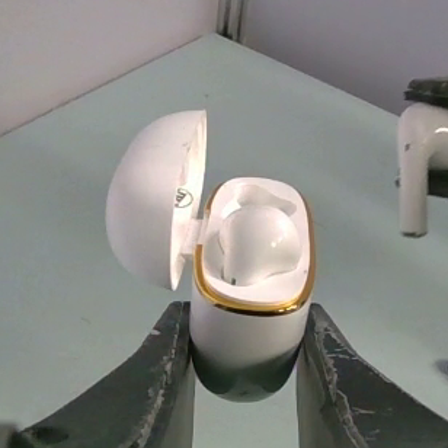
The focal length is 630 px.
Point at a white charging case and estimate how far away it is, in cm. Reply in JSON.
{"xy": [249, 319], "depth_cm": 11.0}
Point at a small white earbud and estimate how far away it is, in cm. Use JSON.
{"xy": [258, 236], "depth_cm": 11.3}
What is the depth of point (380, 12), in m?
0.786
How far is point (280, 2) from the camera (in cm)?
86.0
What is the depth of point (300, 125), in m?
0.736
